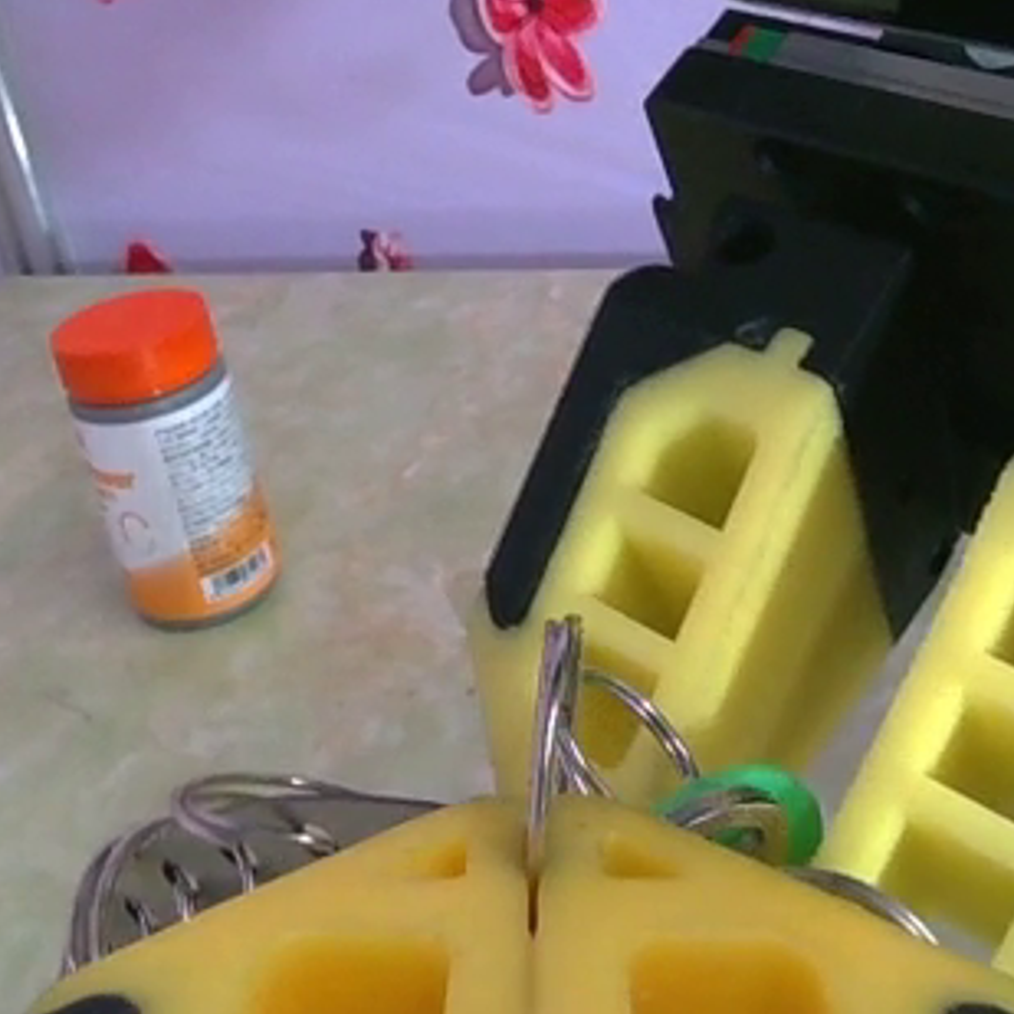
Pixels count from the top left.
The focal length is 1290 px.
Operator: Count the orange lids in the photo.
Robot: One orange lid
Operator: What does the bottle near x=169, y=461 measure across?
Robot: 5.0 centimeters
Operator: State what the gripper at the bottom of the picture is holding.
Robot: Some metal rings
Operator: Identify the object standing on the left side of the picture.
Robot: It is a small bottle with an orange lid and a white and orange label.
Operator: The bottle near x=169, y=461 — how long is it?
Robot: 11.4 centimeters
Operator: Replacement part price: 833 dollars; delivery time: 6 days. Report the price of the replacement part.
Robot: 833 dollars
